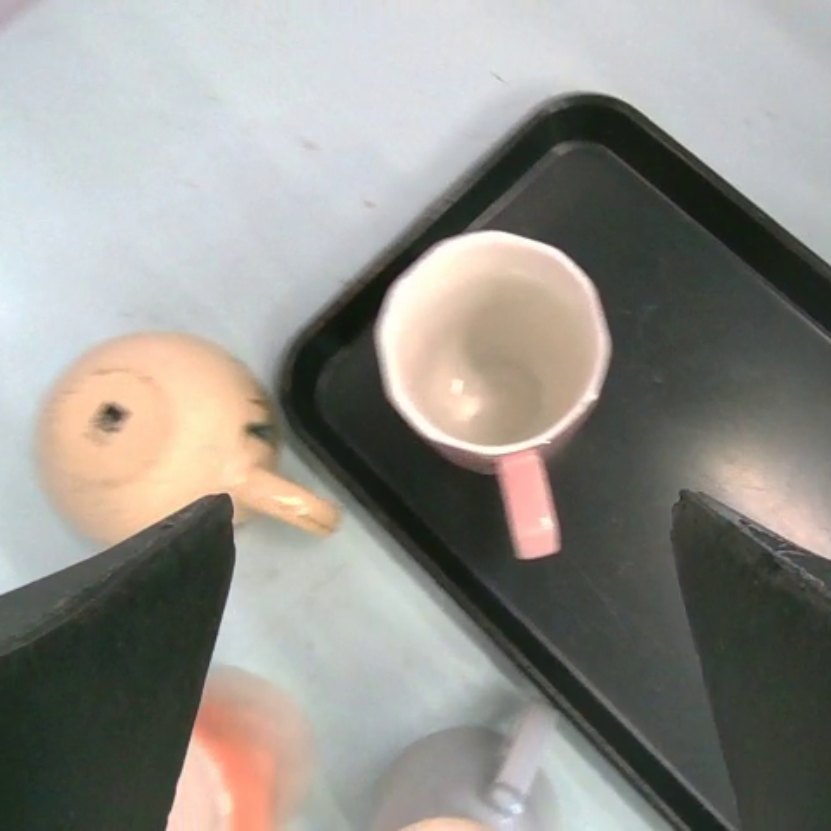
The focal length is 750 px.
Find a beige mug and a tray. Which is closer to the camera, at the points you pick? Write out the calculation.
Beige mug: at (156, 428), depth ≈ 29.8 cm
Tray: at (778, 405), depth ≈ 36.9 cm
Compare the depths: 29.8 < 36.9
Answer: beige mug
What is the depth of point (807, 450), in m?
0.364
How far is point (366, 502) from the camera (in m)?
0.353
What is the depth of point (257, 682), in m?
0.359
